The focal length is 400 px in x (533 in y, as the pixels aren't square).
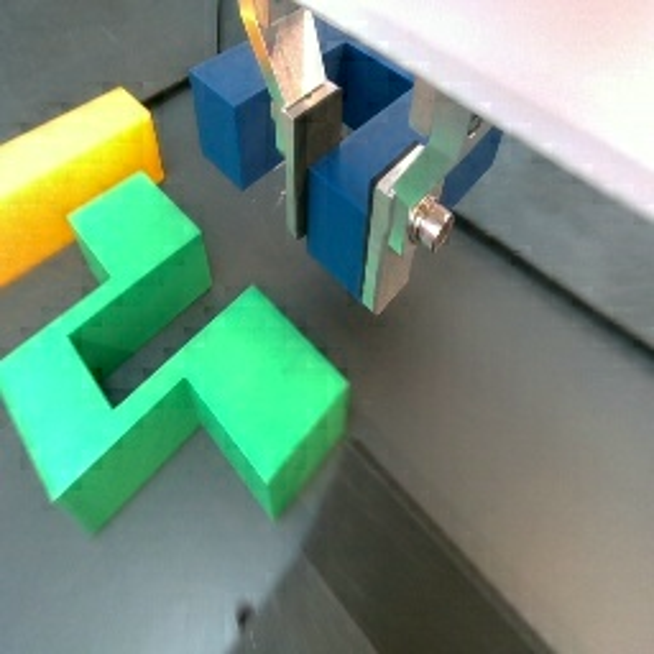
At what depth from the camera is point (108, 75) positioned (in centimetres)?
30.1

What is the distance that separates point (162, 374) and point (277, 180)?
5.89 inches

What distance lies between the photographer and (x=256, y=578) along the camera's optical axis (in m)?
0.155

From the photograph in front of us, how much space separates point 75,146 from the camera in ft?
0.757

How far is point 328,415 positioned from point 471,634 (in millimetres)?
74

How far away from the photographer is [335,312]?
0.722 ft

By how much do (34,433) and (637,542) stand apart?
0.792ft

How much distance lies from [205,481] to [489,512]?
122 millimetres

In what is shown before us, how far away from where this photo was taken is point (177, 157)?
11.40 inches

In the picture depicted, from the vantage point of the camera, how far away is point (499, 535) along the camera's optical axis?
164 mm

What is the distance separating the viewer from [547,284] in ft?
0.760

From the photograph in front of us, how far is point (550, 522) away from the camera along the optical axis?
16.6 cm

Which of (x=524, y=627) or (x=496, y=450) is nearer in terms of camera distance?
(x=524, y=627)

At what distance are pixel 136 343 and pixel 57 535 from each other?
0.073 metres

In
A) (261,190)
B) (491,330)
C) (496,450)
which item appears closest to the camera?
(496,450)

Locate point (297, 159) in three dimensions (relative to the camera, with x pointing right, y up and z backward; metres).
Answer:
(-0.008, 0.047, -0.146)

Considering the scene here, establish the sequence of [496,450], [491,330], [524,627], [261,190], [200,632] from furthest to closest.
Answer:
[261,190]
[491,330]
[496,450]
[200,632]
[524,627]

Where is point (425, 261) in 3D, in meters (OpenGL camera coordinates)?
(0.064, 0.031, -0.240)

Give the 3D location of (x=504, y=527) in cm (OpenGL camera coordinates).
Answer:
(7.7, -6.2, -16.5)

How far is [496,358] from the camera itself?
0.206 meters

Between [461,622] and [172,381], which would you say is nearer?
[461,622]

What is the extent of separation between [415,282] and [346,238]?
0.313 feet

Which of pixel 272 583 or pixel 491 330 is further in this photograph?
pixel 491 330
